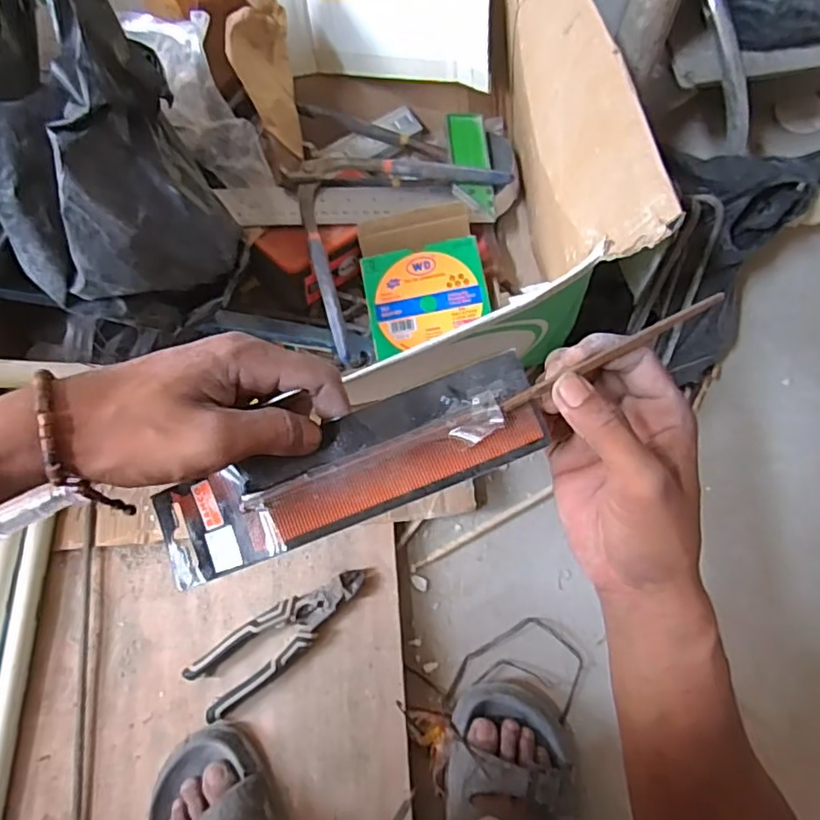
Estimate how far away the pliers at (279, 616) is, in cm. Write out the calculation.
Edge pixels: (206, 721), (368, 571)
Actual span across the view ≈ 21.1 cm
Span in the image = sqrt((368 - 206)^2 + (721 - 571)^2) = 221 px
Focal length ≈ 600 px
Depth = focal length * actual span / span in the image = 600 * 21.1 / 221 = 57.3 cm
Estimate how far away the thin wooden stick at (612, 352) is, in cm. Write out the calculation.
Edge pixels: (501, 408), (724, 298)
Actual span across the view ≈ 12.0 cm
Span in the image = sqrt((724 - 501)^2 + (408 - 298)^2) = 249 px
Depth = focal length * actual span / span in the image = 600 * 12.0 / 249 = 28.9 cm
